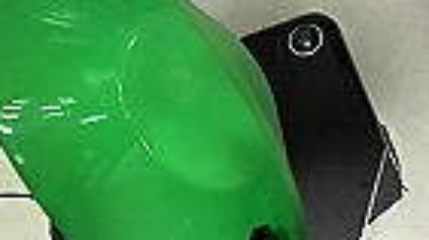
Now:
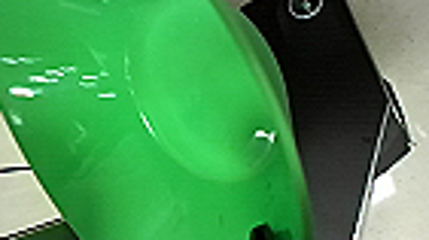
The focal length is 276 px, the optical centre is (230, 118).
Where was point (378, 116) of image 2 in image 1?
[375, 162]
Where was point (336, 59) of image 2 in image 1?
[334, 98]
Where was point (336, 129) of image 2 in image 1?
[331, 170]
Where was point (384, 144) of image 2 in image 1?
[381, 190]
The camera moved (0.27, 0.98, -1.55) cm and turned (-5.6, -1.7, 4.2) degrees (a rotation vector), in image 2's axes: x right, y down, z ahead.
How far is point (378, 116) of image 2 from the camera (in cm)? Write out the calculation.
Same point in image 1: (375, 162)
Lens distortion: small
With the camera's turn undone = (375, 162) rotated by (5.6, 1.7, -4.2) degrees = (386, 124)
Disparity in x = 386 - 378 = 8 px, too small to triangulate
Depth by eye ≈ 37.3 cm
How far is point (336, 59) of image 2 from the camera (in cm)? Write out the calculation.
Same point in image 1: (334, 98)
Lens distortion: small
With the camera's turn undone = (334, 98) rotated by (5.6, 1.7, -4.2) degrees = (342, 62)
Disparity in x = 342 - 336 = 6 px, too small to triangulate
Depth by eye ≈ 41.2 cm
